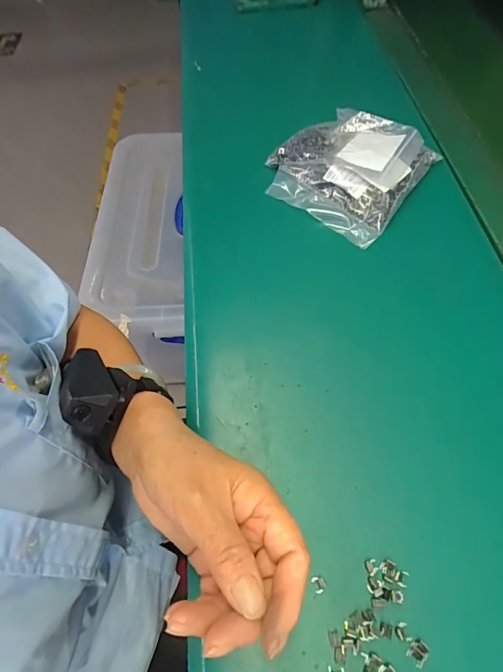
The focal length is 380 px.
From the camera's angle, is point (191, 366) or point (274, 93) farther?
point (274, 93)

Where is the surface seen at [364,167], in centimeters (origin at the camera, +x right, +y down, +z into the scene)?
(11.4, -17.0, 38.5)

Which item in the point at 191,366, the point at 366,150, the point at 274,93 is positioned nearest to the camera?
the point at 191,366

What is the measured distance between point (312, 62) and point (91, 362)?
607 mm

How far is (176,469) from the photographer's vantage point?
0.700ft

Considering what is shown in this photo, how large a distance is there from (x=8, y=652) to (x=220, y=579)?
0.403 feet

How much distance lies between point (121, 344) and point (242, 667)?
254mm

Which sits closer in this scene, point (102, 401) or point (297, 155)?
point (102, 401)

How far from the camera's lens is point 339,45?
1.557ft

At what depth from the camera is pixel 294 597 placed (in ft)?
0.600

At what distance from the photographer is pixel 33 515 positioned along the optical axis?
22.0 cm

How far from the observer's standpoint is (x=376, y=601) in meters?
0.229

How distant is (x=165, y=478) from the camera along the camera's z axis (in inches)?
8.32

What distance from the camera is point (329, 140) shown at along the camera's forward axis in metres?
0.425

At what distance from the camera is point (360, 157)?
0.384 meters

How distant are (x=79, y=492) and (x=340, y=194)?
35.3cm

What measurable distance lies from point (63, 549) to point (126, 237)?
0.809 metres

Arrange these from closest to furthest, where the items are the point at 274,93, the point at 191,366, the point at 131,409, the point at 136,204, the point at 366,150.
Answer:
the point at 131,409
the point at 191,366
the point at 366,150
the point at 274,93
the point at 136,204

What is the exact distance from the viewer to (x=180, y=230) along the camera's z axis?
2.973 ft

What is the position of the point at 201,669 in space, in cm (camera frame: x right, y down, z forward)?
(-2.9, 19.1, 21.9)

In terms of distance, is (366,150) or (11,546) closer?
(11,546)

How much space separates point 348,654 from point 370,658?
0.013 m

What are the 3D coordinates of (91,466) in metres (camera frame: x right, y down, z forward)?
(-0.119, 0.097, 0.284)
